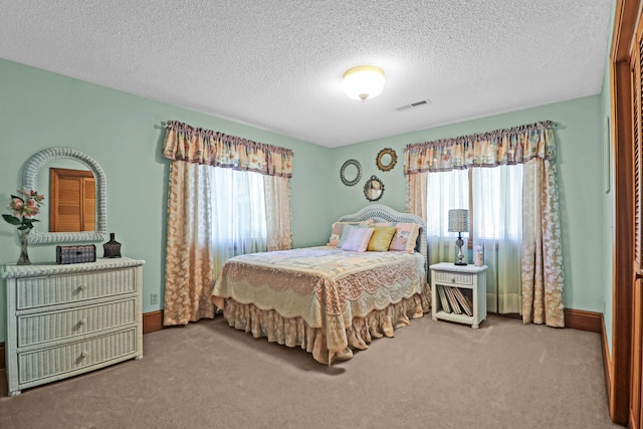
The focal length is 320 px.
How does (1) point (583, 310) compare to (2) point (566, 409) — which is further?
(1) point (583, 310)

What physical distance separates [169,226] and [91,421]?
1917mm

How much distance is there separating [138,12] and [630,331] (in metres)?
3.32

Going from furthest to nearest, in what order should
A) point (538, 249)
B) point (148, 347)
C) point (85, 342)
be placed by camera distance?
1. point (538, 249)
2. point (148, 347)
3. point (85, 342)

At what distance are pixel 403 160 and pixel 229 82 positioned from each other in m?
2.67

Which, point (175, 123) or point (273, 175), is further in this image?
point (273, 175)

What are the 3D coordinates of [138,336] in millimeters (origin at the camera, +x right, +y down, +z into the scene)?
(-1536, 1018, 2713)

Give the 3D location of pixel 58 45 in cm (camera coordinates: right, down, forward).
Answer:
(-190, -122, 234)

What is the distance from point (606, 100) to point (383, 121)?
2.17 meters

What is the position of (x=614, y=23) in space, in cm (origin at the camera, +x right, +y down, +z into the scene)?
(159, -104, 176)

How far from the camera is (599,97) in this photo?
325 centimetres

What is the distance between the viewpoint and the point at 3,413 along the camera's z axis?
1.96 m

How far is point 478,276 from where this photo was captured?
3492 mm

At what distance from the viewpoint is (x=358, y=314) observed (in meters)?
2.88

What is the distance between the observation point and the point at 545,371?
7.91 feet

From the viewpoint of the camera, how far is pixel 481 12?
197 cm

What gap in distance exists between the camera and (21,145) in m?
2.61

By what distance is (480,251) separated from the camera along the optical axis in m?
3.71

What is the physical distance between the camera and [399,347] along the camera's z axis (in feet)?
9.52

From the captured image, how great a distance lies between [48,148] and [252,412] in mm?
2694

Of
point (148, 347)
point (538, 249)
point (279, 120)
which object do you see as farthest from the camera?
point (279, 120)

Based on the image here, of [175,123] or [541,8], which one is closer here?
[541,8]

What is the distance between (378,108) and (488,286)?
8.18 feet
